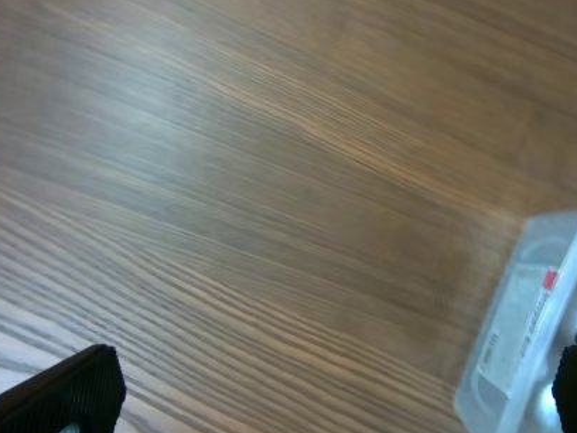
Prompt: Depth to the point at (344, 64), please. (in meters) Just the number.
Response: 0.338

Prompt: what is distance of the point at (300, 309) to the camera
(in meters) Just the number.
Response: 0.336

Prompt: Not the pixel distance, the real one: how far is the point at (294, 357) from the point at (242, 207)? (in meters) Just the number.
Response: 0.114

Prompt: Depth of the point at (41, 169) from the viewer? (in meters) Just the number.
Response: 0.340

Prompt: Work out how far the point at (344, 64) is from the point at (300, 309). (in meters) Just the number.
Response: 0.183

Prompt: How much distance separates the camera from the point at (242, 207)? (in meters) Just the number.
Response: 0.337

